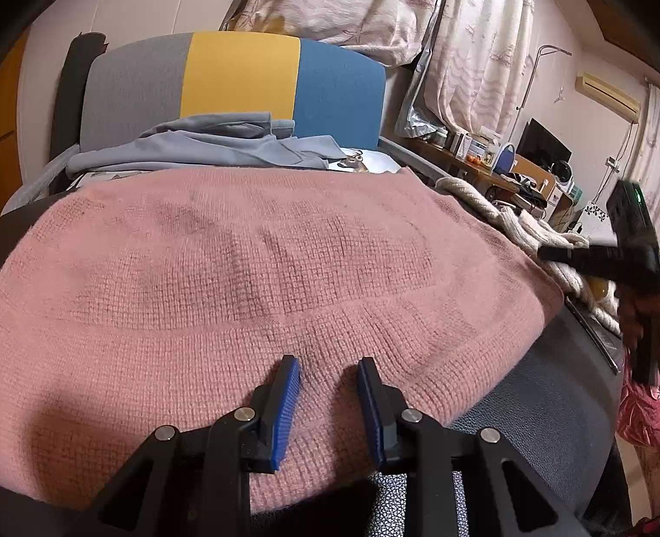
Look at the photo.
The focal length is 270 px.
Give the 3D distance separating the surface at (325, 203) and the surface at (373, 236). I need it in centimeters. Approx. 4.6 centimeters
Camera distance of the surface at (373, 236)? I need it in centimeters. Approx. 17.0 centimeters
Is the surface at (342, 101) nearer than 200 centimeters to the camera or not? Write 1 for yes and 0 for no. 1
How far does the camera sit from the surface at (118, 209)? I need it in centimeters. Approx. 13.9 centimeters
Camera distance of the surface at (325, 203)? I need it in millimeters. Approx. 191 millimeters
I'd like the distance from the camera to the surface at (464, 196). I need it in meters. Approx. 0.507 meters
